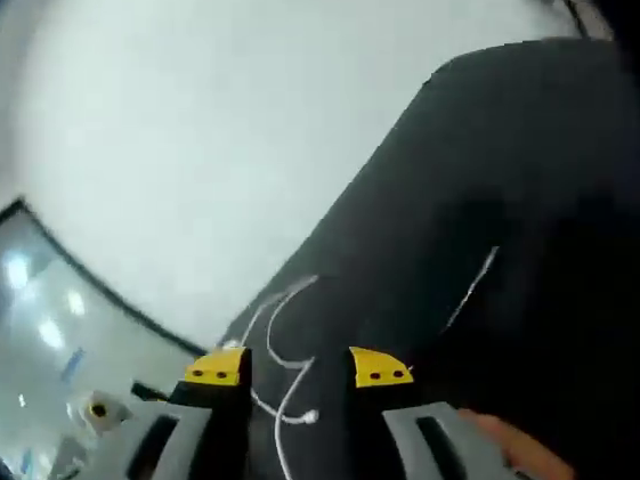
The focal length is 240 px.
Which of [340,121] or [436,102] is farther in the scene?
[340,121]

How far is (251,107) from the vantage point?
0.46m

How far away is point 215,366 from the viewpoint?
7.4 centimetres

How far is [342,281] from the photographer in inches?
12.38

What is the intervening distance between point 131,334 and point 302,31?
1275 millimetres

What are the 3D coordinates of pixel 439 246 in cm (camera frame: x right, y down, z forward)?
(10.3, 0.6, 18.9)

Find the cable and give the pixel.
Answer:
(277, 359)

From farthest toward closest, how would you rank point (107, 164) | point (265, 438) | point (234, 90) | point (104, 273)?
point (104, 273), point (107, 164), point (234, 90), point (265, 438)

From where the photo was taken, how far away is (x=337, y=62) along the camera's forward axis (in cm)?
40.6

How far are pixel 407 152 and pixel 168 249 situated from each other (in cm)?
72.2

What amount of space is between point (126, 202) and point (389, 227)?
30.16 inches

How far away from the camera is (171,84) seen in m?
0.41

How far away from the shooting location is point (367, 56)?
15.58 inches

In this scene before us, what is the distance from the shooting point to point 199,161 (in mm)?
520

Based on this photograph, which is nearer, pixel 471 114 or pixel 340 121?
pixel 471 114

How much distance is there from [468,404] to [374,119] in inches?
20.44

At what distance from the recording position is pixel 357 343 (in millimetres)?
211

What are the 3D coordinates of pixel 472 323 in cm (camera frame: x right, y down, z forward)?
(9.6, 5.2, 12.2)
